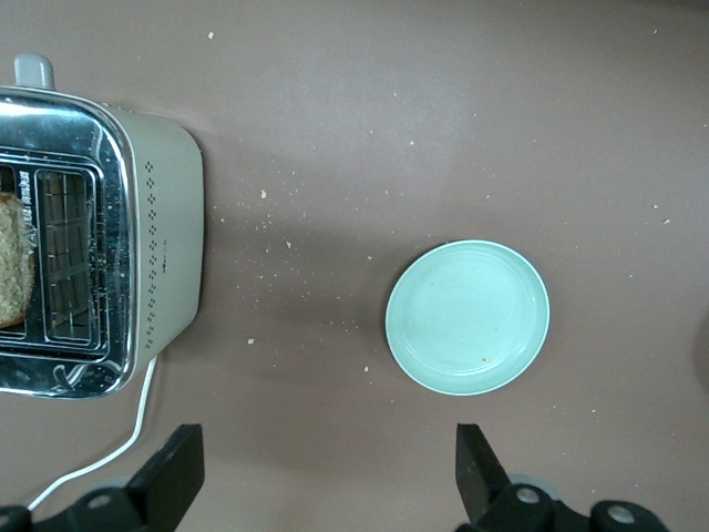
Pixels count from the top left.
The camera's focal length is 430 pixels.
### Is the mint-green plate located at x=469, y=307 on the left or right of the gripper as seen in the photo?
right

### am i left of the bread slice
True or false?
False

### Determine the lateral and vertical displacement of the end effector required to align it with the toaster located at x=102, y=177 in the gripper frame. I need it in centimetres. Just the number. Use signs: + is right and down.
[-18.0, -11.7]

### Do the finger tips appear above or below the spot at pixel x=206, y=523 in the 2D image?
Above

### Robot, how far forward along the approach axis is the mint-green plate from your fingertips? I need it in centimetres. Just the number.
36.6

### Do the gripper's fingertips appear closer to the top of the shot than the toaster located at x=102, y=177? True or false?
False

